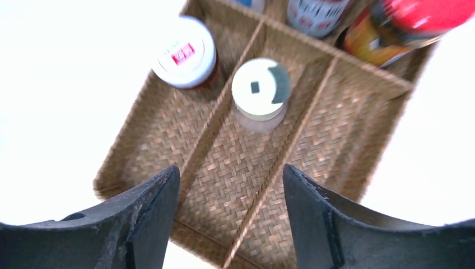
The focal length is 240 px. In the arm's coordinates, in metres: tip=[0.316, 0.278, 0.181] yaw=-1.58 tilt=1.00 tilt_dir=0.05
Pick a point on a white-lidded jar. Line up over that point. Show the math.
White-lidded jar: at (261, 81)
Where the gripper would land: (243, 168)
Offset right in the picture ~ 0.020 m
Offset up in the picture ~ 0.071 m
Picture right, in the arm's axes = (cos(yaw), sin(yaw)) = (cos(-1.58), sin(-1.58)) = (-0.009, -1.000)
Picture up, in the arm's axes = (-sin(yaw), cos(yaw)) = (1.000, -0.009)
Move = offset right * picture right + offset up * picture up = 0.020 * (-0.009, -1.000) + 0.071 * (1.000, -0.009) = (0.071, -0.021) m
New position = tip + move = (0.316, 0.278) + (0.071, -0.021) = (0.387, 0.257) m
Length of the move = sqrt(0.071**2 + (-0.021)**2) = 0.074 m
Lined up to begin with (within 0.02 m)? 0.074 >= 0.02, so no
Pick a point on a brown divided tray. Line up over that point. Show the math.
Brown divided tray: at (184, 131)
Where the gripper would land: (243, 168)
Offset right in the picture ~ -0.077 m
Offset up in the picture ~ 0.046 m
Picture right, in the arm's axes = (cos(yaw), sin(yaw)) = (cos(-1.58), sin(-1.58)) = (-0.009, -1.000)
Picture up, in the arm's axes = (-sin(yaw), cos(yaw)) = (1.000, -0.009)
Move = offset right * picture right + offset up * picture up = -0.077 * (-0.009, -1.000) + 0.046 * (1.000, -0.009) = (0.047, 0.077) m
New position = tip + move = (0.316, 0.278) + (0.047, 0.077) = (0.363, 0.355) m
Length of the move = sqrt(0.047**2 + 0.077**2) = 0.090 m
Lined up to begin with (within 0.02 m)? 0.090 >= 0.02, so no
